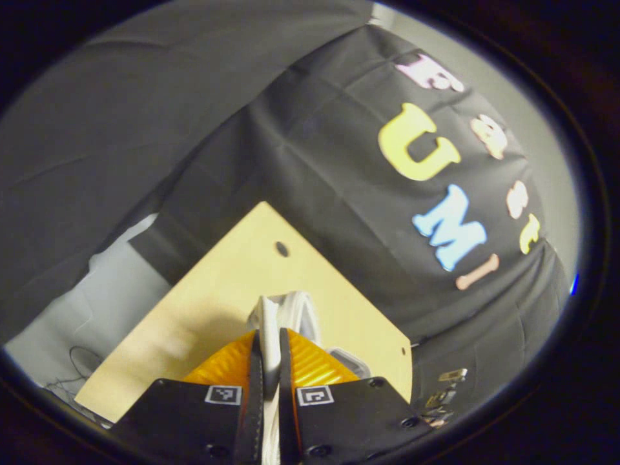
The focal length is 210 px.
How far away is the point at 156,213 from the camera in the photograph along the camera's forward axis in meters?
1.098

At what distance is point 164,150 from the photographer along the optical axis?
63.1 centimetres

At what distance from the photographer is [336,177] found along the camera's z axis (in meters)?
0.924

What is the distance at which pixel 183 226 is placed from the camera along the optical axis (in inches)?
43.34

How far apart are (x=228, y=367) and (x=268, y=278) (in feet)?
1.494

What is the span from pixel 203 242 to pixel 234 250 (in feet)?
2.524

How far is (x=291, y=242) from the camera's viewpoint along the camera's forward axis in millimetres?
734

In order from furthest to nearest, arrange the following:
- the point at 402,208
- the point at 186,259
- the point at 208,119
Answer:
1. the point at 186,259
2. the point at 402,208
3. the point at 208,119

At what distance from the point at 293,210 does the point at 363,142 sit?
506 millimetres

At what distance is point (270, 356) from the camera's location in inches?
3.53

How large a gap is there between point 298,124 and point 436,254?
1027 millimetres

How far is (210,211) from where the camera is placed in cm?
105.2

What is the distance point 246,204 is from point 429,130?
40.97 inches

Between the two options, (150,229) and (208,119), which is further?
(150,229)

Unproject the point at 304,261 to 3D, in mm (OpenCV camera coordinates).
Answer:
(-18, 116, 713)

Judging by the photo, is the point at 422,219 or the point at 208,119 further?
the point at 422,219

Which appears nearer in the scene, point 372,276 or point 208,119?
point 208,119

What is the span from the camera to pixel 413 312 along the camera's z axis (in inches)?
42.57

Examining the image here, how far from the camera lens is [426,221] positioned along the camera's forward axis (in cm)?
92.3

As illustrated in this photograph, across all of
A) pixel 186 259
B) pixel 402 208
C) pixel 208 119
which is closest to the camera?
pixel 208 119

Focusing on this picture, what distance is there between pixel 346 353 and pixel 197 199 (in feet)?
3.626

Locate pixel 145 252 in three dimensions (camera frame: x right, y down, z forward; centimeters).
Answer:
(-99.1, 13.6, 96.1)

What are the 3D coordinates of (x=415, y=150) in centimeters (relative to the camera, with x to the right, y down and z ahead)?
(51.9, -43.3, 81.5)
